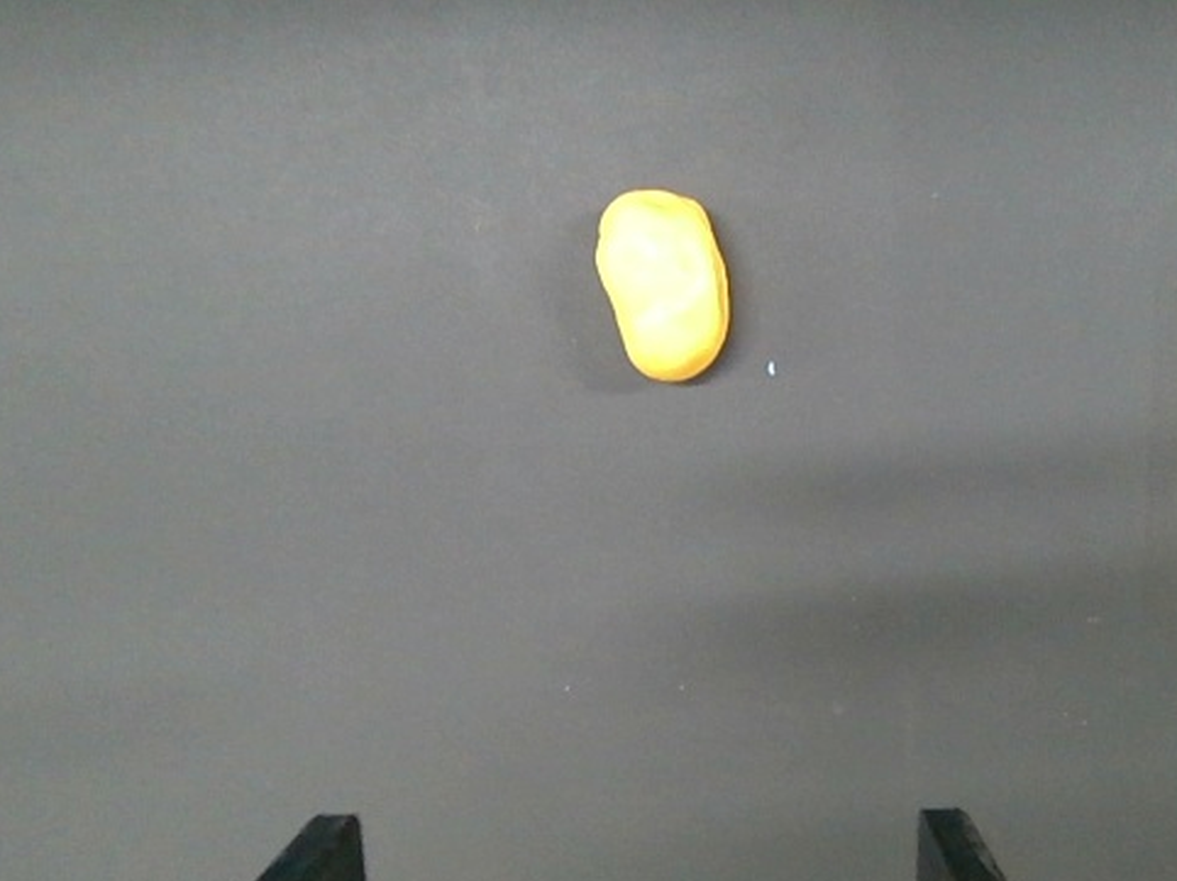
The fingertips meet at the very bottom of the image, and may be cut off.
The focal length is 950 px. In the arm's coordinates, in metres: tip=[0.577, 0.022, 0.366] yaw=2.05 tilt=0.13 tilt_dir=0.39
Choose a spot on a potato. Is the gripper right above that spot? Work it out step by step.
Potato: pixel (662, 284)
Where the gripper would land: (692, 481)
Error right in the picture ≈ -0.010 m
Error up in the picture ≈ 0.108 m
Picture right, in the arm's axes = (cos(yaw), sin(yaw)) = (cos(2.05), sin(2.05)) = (-0.461, 0.887)
Picture up, in the arm's axes = (-sin(yaw), cos(yaw)) = (-0.887, -0.461)
Move = error right × picture right + error up × picture up = -0.010 × (-0.461, 0.887) + 0.108 × (-0.887, -0.461) = (-0.091, -0.059) m
Target = tip + move = (0.577, 0.022) + (-0.091, -0.059) = (0.486, -0.037) m
Length of the move = √((-0.091)² + (-0.059)²) = 0.108 m
Lined up (within 0.02 m)? 0.108 ≥ 0.02, so no
